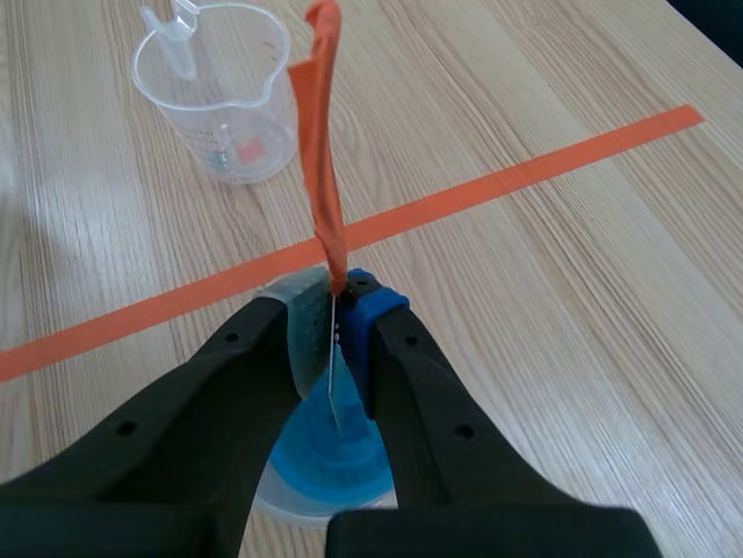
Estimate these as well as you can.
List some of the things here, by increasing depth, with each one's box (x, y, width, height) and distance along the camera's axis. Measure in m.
- orange tape strip: [0, 106, 704, 275]; 0.286 m
- clear plastic measuring cup: [132, 0, 165, 184]; 0.319 m

